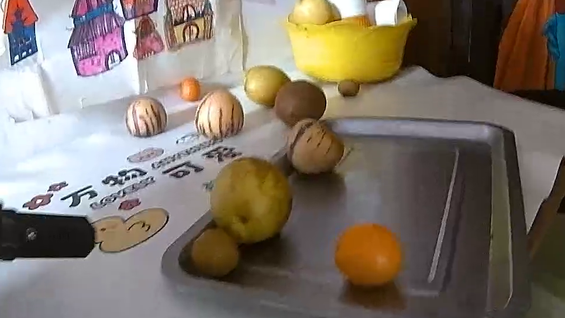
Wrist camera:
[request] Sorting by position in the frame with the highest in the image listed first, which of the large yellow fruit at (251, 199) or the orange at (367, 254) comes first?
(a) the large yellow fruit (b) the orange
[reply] (a)
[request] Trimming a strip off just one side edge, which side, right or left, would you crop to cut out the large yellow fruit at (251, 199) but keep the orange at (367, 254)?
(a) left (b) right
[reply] (a)
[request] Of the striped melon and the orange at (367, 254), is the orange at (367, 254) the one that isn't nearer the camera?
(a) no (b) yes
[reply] (a)
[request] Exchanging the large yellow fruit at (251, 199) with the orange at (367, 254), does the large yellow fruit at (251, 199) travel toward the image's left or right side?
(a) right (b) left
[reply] (a)
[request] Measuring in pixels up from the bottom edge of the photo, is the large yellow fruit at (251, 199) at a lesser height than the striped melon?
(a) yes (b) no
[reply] (a)
